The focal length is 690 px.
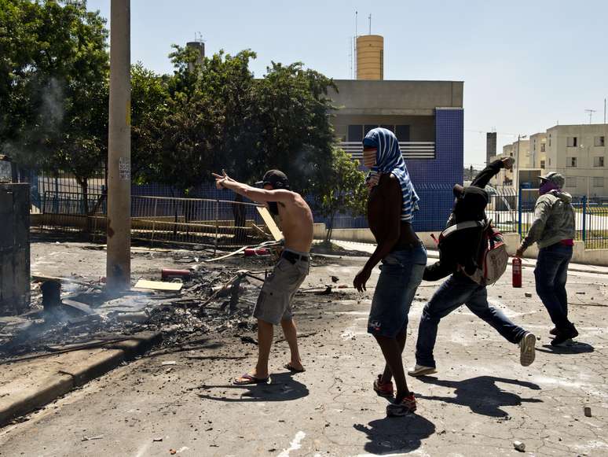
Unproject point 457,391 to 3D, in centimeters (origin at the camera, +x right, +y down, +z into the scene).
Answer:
(117, 124, 529)

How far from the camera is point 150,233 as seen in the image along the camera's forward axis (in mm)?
17875

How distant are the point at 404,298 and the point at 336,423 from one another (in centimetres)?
95

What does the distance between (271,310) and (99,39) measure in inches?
758

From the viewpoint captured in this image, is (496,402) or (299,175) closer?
(496,402)

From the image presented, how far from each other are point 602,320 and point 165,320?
519 cm

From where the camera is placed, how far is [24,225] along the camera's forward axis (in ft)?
26.5

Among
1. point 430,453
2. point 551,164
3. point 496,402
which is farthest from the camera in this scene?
point 551,164

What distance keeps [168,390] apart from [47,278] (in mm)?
6164

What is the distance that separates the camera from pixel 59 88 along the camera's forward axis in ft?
64.7

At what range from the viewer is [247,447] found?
4.12 meters

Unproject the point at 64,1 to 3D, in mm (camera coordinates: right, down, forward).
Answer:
(-7046, -6665, 20297)

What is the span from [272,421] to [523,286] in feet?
27.2

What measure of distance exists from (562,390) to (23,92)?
56.6 ft

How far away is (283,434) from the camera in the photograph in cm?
434

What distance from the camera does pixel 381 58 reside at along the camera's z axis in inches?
1617

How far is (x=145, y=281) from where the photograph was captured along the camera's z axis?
10.1 metres

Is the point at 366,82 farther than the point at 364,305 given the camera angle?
Yes

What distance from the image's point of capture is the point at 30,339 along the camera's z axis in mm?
6941

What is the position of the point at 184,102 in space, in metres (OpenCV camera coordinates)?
(-3.76, -3.94, 21.69)

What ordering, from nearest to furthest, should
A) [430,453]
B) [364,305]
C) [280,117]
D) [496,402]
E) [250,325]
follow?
1. [430,453]
2. [496,402]
3. [250,325]
4. [364,305]
5. [280,117]

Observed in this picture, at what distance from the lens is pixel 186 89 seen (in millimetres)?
26859
